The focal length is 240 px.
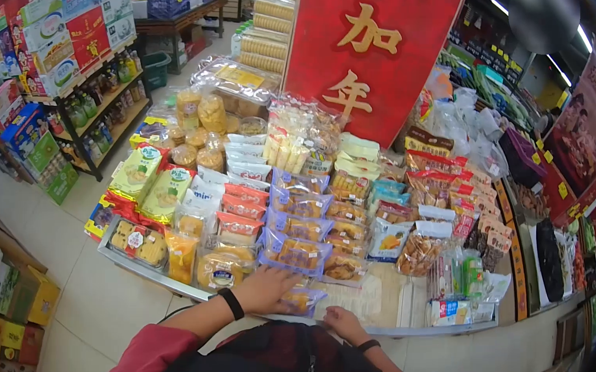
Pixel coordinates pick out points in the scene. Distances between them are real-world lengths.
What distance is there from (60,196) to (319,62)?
1930mm

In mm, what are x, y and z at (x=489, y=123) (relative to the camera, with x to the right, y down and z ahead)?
(1580, -469, 1451)

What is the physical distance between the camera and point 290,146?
2.485ft

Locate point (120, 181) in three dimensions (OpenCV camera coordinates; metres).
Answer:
(-0.506, -0.008, 0.558)

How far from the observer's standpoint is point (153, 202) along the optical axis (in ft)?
2.040

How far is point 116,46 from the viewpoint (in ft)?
3.642

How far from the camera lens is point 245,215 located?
2.230 ft

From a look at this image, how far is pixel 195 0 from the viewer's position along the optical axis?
6.178ft

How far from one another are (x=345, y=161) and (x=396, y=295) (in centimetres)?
51.0

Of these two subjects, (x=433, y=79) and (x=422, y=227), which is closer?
(x=422, y=227)

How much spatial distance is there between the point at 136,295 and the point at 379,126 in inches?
56.37

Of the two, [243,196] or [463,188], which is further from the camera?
[463,188]

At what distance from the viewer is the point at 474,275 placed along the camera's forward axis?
27.08 inches

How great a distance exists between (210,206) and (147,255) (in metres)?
0.241

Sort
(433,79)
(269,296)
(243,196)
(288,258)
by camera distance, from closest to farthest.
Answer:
1. (269,296)
2. (288,258)
3. (243,196)
4. (433,79)

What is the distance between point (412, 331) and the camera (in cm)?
63.7

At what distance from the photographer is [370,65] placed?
700mm

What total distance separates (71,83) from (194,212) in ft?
4.103

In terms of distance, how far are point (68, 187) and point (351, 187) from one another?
191.1 centimetres

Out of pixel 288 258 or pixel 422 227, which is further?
pixel 422 227

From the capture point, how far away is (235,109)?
0.914m

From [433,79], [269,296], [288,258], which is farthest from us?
[433,79]

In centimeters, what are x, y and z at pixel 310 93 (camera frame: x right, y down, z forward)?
(4.8, -32.4, 80.6)
